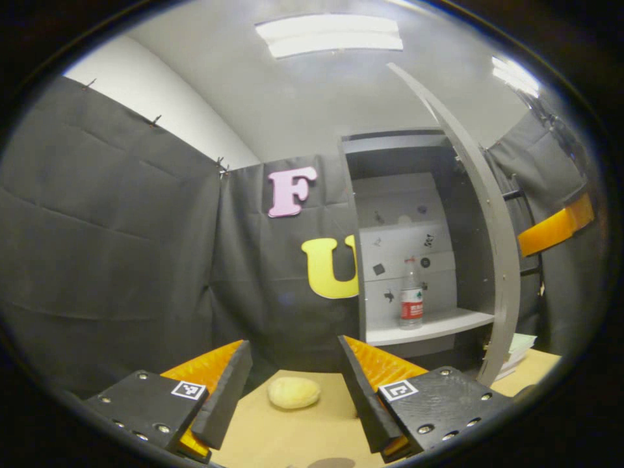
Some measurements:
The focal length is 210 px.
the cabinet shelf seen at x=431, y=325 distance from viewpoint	0.488 m
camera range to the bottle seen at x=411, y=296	0.506 m
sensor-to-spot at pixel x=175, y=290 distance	0.757 m
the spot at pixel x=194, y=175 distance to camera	1.022 m
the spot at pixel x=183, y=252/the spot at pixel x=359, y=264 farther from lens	The spot at pixel x=183, y=252
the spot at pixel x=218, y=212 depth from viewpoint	1.142 m
